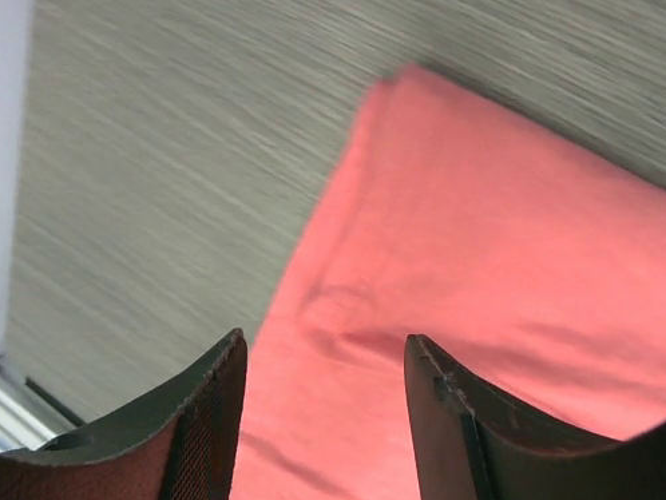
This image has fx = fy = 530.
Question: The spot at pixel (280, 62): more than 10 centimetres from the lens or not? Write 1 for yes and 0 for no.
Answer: 1

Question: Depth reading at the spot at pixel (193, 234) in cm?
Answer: 29.3

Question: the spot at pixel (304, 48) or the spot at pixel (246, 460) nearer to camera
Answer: spot at pixel (304, 48)

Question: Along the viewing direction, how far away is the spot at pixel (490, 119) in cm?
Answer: 20.9

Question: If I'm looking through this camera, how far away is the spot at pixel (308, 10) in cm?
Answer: 22.9

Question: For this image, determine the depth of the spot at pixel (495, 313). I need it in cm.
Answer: 23.0

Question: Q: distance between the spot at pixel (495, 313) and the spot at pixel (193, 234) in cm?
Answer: 16.6

